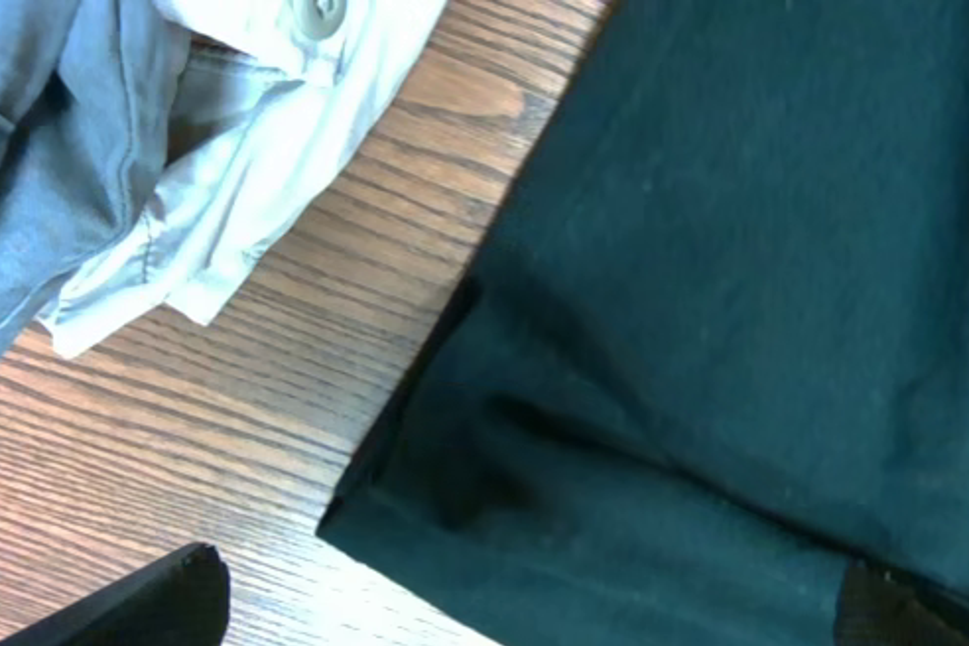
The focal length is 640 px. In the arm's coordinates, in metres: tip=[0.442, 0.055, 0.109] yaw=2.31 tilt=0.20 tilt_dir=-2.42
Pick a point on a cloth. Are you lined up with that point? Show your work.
Cloth: at (794, 353)
Spot straight below the gripper: (532, 371)
Error right in the image ≈ 0.084 m
Error up in the image ≈ 0.007 m
Image right, in the arm's axes = (cos(yaw), sin(yaw)) = (cos(2.31), sin(2.31)) = (-0.674, 0.739)
Image up, in the arm's axes = (-sin(yaw), cos(yaw)) = (-0.739, -0.674)
Move = error right × image right + error up × image up = 0.084 × (-0.674, 0.739) + 0.007 × (-0.739, -0.674) = (-0.062, 0.057) m
Goal = tip + move = (0.442, 0.055) + (-0.062, 0.057) = (0.380, 0.112) m
Length of the move = √((-0.062)² + 0.057²) = 0.084 m
Lined up (within 0.02 m)? 0.084 ≥ 0.02, so no
